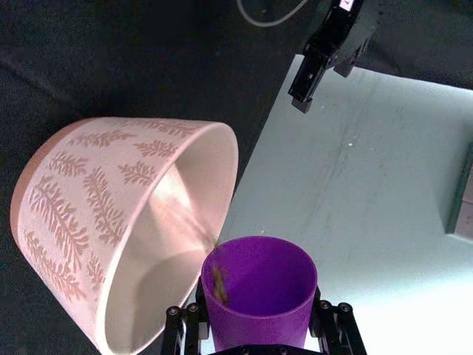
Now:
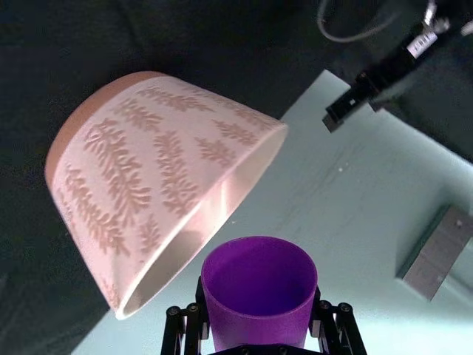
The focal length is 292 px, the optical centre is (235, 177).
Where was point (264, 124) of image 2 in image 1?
[186, 130]
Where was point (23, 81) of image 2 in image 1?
out of view
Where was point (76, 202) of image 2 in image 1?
[39, 261]
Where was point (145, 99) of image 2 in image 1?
[73, 147]
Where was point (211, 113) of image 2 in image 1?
[133, 138]
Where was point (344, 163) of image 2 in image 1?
[352, 136]
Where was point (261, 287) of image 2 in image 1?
[250, 288]
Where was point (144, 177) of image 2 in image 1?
[80, 219]
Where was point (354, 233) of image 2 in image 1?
[386, 202]
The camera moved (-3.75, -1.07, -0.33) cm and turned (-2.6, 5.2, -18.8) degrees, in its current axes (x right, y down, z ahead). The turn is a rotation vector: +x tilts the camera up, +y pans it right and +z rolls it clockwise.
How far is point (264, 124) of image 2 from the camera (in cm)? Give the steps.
Same point in image 1: (186, 130)
Lens distortion: small
Corrected for the turn = (186, 130) rotated by (2.6, -5.2, 18.8) degrees = (179, 98)
Disparity in x = 179 - 264 = -85 px
Pixels from centre = 179 - 235 = -56 px
Depth = (focal length * move right - pixels from centre * move ahead) / disparity = (292 * (-3.75) - (-56) * (-0.33)) / (-85) = (-1095 - 18.48) / (-85) = -1113.48 / (-85) = 13.1 cm
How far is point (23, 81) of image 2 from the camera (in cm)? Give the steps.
Same point in image 1: out of view, so can't triangulate
Estimated depth ~ 10.6 cm
